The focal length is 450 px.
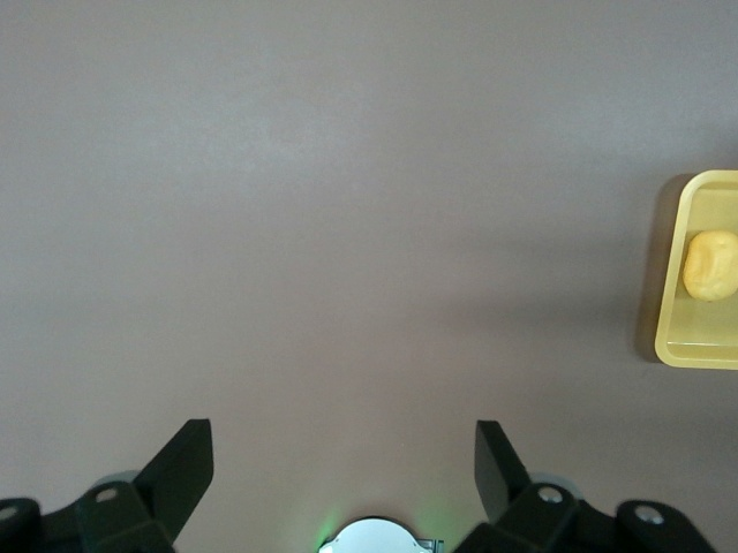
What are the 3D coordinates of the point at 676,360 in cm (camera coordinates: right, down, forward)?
(40.9, 10.6, 59.7)

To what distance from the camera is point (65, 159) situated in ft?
2.052

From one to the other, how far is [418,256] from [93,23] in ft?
1.729

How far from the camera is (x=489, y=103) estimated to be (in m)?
0.567

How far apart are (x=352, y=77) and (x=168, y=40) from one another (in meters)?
0.246

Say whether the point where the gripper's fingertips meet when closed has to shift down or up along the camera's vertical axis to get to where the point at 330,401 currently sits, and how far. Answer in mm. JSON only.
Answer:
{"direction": "down", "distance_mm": 118}

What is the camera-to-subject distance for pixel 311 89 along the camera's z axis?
579 mm

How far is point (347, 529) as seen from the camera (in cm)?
70.4

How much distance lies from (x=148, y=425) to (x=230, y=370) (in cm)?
17.4

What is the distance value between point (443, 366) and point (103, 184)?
1.806 ft

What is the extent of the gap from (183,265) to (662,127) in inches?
26.22

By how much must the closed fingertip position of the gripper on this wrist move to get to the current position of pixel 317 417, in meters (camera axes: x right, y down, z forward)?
(-0.073, 0.145, 0.515)

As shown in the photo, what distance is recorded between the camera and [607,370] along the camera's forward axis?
0.627m

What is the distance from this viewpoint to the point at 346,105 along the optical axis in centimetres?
58.1

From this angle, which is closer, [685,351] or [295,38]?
[295,38]

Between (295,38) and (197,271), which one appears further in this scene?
(197,271)

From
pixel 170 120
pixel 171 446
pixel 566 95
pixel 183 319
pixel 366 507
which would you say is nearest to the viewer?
pixel 171 446

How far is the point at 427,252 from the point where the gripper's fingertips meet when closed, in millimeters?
469

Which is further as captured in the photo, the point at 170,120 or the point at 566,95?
the point at 170,120

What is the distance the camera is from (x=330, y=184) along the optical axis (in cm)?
60.4

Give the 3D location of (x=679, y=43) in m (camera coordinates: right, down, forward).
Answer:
(0.371, -0.288, 0.535)

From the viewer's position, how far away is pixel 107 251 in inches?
25.57

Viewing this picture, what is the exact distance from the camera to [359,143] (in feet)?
1.935

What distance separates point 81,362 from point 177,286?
0.688 feet

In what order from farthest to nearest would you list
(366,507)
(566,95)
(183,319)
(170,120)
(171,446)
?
1. (366,507)
2. (183,319)
3. (170,120)
4. (566,95)
5. (171,446)

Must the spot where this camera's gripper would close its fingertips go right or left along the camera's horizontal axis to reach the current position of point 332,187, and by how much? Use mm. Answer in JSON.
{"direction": "left", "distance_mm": 44}

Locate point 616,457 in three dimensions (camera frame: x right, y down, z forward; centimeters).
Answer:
(35.9, 26.1, 65.3)
